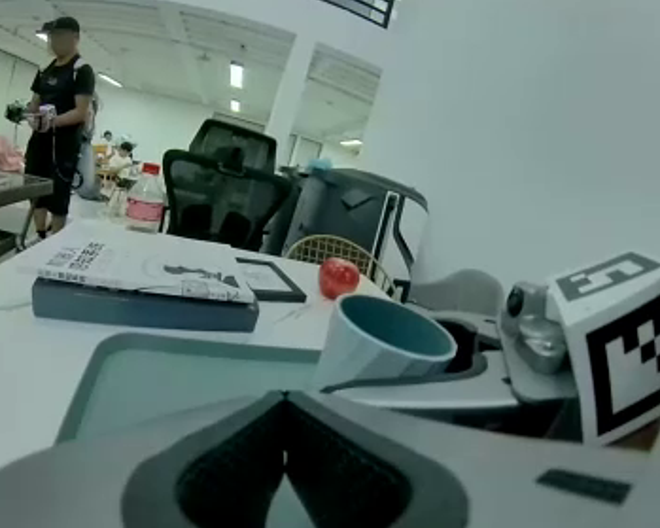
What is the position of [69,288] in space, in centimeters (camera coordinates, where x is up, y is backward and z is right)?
(-2.7, -21.0, -25.1)

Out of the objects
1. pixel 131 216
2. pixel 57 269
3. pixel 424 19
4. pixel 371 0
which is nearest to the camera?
pixel 57 269

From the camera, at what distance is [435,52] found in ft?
6.18

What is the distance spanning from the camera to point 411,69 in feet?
7.13

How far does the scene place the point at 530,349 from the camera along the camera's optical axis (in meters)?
0.13

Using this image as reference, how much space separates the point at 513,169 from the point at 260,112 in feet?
15.42

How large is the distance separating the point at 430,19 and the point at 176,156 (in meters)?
2.46

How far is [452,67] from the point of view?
1703 millimetres

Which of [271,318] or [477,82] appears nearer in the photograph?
[271,318]

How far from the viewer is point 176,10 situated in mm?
1967

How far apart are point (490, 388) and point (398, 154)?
2.32 m

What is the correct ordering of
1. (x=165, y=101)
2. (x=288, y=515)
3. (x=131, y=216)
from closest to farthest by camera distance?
(x=288, y=515) < (x=131, y=216) < (x=165, y=101)

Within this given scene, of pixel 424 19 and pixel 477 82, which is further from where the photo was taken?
pixel 424 19

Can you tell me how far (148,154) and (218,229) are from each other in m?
4.98

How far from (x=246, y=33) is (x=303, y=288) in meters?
3.35

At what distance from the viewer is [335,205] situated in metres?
1.36

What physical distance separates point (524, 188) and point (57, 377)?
156.7 centimetres

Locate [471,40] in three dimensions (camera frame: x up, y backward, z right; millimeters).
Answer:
(1426, -1534, 981)

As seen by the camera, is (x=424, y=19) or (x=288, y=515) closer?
(x=288, y=515)

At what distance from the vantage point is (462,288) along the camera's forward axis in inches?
54.55

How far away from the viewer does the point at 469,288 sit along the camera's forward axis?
53.37 inches

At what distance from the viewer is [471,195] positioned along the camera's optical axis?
58.00 inches

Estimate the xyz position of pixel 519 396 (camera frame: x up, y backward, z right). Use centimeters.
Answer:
(-5.6, -11.0, 8.2)
